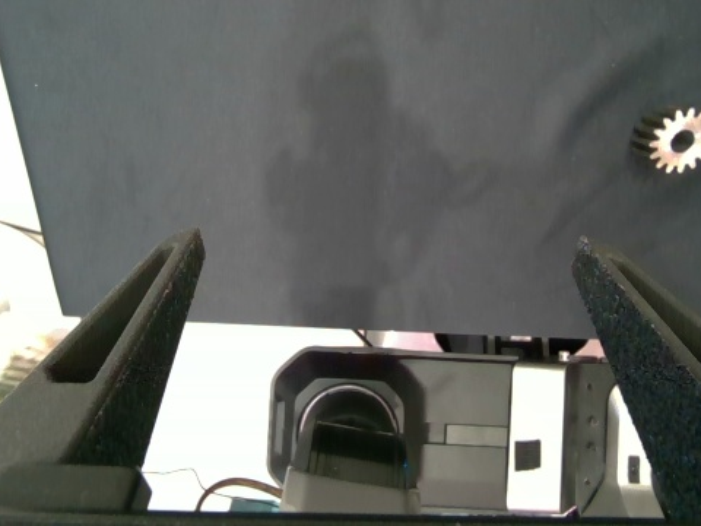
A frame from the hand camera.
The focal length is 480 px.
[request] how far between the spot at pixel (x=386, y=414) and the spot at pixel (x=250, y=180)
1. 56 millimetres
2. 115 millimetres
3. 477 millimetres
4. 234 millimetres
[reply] 4.
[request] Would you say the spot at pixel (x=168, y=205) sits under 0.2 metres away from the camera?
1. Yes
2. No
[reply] 2.
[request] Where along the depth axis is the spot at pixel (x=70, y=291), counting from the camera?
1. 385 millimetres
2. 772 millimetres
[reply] 1.
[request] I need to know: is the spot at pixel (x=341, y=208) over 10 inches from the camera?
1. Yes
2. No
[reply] 1.
